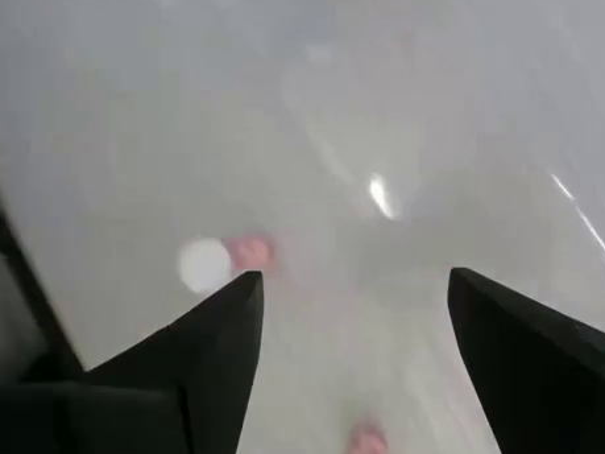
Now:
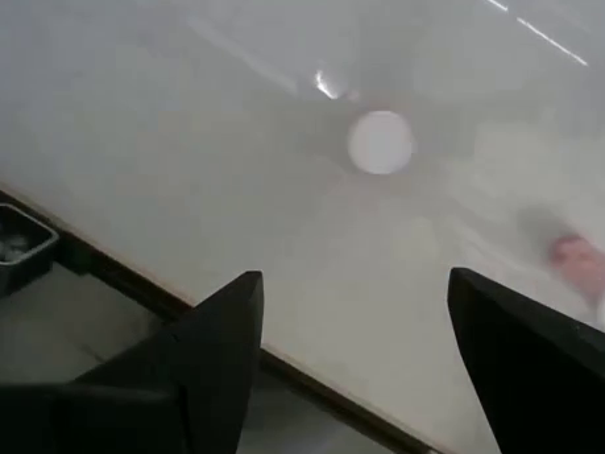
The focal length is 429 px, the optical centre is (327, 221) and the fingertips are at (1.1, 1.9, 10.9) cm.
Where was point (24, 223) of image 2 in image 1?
out of view
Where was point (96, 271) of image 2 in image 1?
[7, 252]
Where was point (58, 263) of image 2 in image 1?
out of view
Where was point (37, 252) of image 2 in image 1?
out of view
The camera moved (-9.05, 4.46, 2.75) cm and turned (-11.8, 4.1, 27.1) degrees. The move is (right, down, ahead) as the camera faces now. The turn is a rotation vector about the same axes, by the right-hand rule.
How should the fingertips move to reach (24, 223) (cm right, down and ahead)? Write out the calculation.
In image 1: out of view, so can't triangulate
Depth by eye: about 27.7 cm
Right of the camera: about -19.8 cm
Down from the camera: about 0.1 cm
From the fingertips = (right, down, depth) - fingertips = (-19.8, 0.1, 27.7) - (1.1, 1.9, 10.9) = (-20.9, -1.8, 16.8) cm
Is that point where the fingertips would close? no
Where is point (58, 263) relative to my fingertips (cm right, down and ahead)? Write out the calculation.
In image 1: out of view, so can't triangulate
Depth by eye: about 29.3 cm
Right of the camera: about -18.6 cm
Down from the camera: about 2.9 cm
From the fingertips = (right, down, depth) - fingertips = (-18.6, 2.9, 29.3) - (1.1, 1.9, 10.9) = (-19.7, 1.0, 18.4) cm
Is that point where the fingertips would close? no
